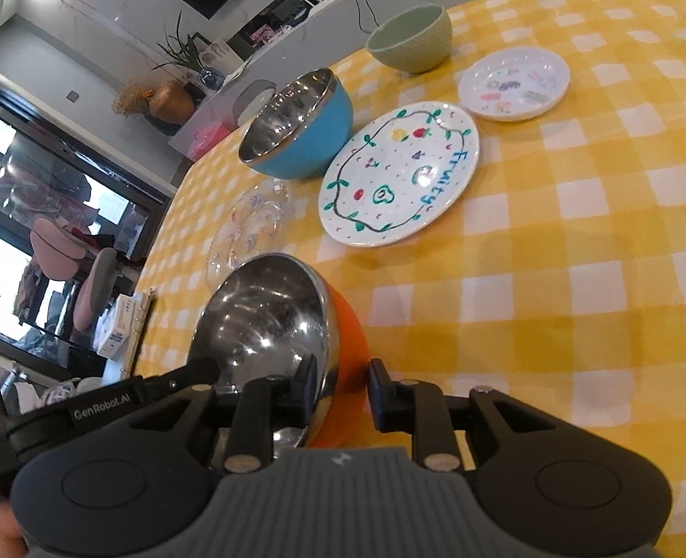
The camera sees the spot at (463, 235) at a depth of 8 in.
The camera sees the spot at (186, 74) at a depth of 75 in.
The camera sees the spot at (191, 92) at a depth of 83 in.
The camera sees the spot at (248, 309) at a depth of 8 in.
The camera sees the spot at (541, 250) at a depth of 7 in.
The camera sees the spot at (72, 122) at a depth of 70 in.
